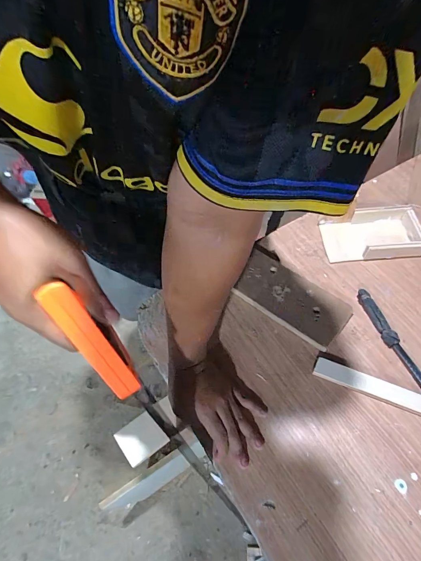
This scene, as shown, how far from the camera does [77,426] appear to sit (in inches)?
45.26

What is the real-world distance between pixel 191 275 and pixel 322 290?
312 millimetres

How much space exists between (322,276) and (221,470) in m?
0.371

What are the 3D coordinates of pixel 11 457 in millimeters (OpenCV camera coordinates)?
(-715, 654, 1112)

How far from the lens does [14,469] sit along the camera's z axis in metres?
1.085

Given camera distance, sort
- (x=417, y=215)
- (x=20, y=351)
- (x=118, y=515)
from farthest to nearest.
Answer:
(x=20, y=351) > (x=118, y=515) > (x=417, y=215)

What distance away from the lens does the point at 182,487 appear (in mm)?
984

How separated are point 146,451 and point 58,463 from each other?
0.918 metres

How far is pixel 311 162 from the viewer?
0.729ft

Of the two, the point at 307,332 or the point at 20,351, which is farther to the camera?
the point at 20,351

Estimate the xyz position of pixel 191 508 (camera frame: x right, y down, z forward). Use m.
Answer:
(-0.065, 0.778, 0.946)

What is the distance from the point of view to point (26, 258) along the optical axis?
0.245 metres

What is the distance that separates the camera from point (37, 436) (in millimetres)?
1146

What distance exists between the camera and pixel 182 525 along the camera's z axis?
3.011 ft

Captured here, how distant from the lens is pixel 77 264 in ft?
0.851

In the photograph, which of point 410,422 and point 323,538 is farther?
point 410,422

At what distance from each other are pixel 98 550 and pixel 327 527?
0.941 meters

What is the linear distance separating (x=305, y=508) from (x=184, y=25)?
1.563ft

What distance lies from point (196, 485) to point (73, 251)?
40.73 inches

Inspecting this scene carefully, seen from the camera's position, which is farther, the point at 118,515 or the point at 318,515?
the point at 118,515

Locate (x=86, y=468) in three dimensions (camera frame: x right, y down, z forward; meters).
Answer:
(-0.441, 0.679, 1.061)

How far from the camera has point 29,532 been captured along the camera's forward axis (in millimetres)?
962

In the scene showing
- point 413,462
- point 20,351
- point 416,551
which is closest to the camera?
point 416,551
